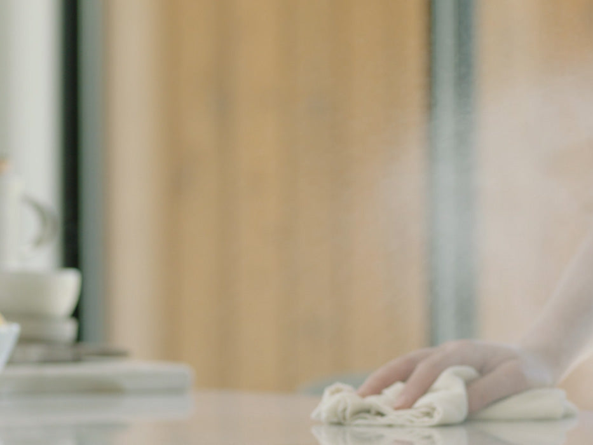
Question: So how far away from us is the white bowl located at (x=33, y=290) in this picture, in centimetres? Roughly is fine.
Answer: ~159 cm.

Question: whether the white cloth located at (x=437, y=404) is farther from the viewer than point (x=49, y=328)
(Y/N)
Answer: N.

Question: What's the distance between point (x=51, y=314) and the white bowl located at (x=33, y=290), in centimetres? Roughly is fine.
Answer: ~4 cm.

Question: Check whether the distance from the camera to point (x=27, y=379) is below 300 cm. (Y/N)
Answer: Y.

